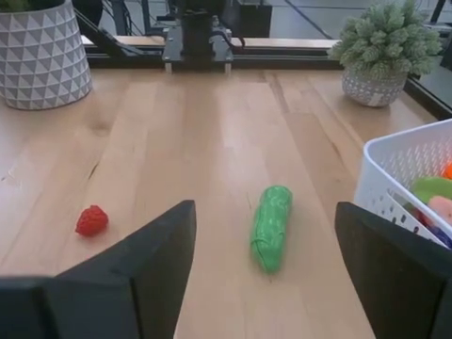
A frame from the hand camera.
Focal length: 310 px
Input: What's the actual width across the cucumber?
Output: 2.9 cm
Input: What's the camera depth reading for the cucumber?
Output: 25.8 cm
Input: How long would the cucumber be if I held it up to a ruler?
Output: 8.0 cm
